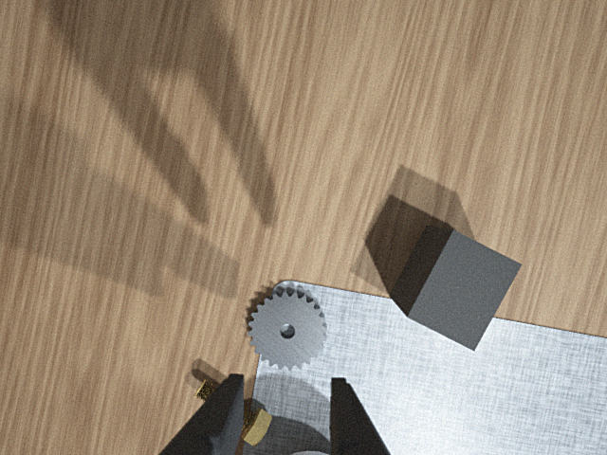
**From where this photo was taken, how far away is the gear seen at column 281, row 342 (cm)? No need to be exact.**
Looks like 23 centimeters.

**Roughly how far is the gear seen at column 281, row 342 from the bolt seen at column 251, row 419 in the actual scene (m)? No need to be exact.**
The distance is about 0.05 meters.

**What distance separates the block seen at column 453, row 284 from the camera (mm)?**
Depth: 187 millimeters.

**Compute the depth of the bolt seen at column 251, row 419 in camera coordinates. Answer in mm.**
About 227 millimeters.

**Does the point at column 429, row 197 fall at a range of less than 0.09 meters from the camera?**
Nope.

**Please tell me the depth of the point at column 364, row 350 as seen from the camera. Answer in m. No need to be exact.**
Depth: 0.24 meters.

